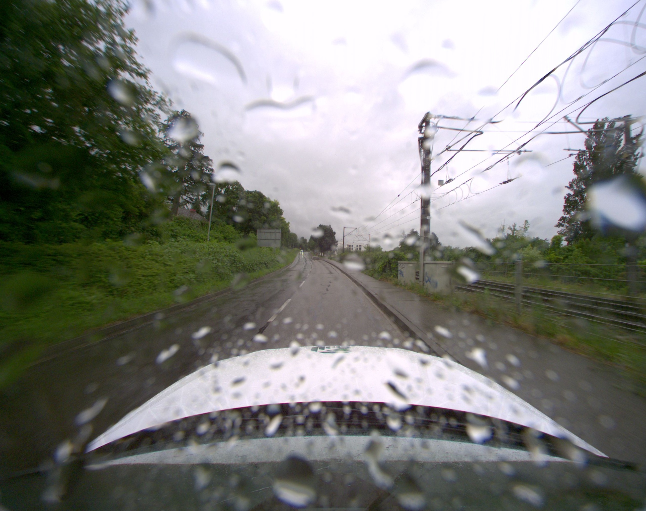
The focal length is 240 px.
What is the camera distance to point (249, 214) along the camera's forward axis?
4769 cm

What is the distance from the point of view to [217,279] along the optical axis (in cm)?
1144

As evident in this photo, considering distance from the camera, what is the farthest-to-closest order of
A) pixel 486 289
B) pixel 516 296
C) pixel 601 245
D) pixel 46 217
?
pixel 601 245, pixel 46 217, pixel 486 289, pixel 516 296

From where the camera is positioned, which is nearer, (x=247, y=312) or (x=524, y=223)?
(x=247, y=312)

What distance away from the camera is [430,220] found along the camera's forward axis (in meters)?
9.52

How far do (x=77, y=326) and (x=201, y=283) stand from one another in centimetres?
540

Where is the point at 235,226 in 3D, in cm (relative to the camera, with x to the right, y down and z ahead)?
(-1658, -492, 4357)

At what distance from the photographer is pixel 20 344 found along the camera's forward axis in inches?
147

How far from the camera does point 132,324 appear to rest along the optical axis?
557 cm

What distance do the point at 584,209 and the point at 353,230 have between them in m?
48.8

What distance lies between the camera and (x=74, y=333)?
14.5ft

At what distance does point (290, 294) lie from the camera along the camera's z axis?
969 centimetres

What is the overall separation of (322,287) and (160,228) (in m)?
13.6

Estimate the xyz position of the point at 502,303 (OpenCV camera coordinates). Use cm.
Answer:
(370, 102, 511)

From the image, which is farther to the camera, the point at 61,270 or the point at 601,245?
the point at 601,245

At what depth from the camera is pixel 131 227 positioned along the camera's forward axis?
15443 millimetres

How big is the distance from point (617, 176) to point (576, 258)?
42.4 metres

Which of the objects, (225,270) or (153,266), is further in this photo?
(225,270)

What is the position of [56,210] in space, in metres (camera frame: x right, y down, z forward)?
(-8.04, -1.26, 7.18)

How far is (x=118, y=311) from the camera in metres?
5.68

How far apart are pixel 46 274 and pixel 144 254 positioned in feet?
12.0

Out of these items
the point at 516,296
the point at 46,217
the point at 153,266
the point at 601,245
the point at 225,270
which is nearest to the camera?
the point at 516,296

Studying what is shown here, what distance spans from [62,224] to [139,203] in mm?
2030
